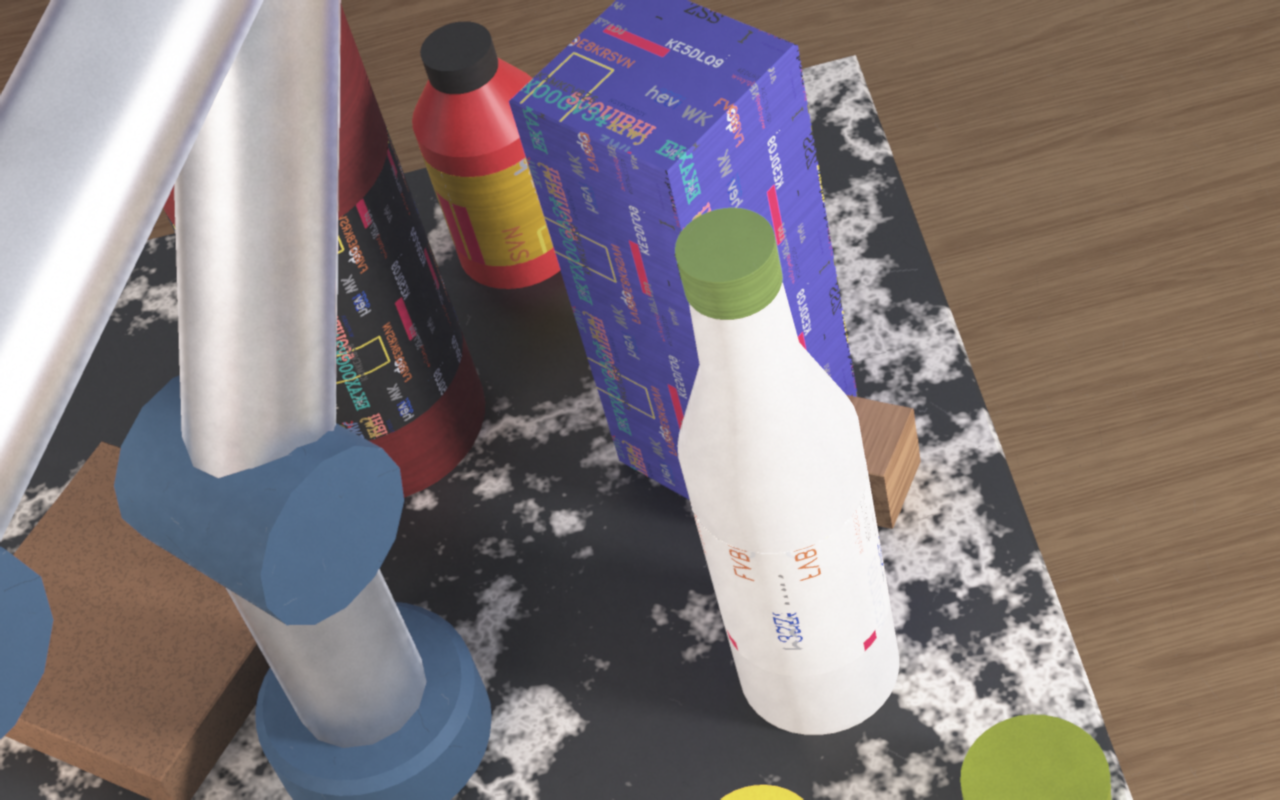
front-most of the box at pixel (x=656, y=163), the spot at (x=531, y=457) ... The box at pixel (x=656, y=163)
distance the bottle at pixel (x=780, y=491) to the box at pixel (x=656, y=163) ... 115 millimeters
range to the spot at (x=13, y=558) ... 516 millimeters
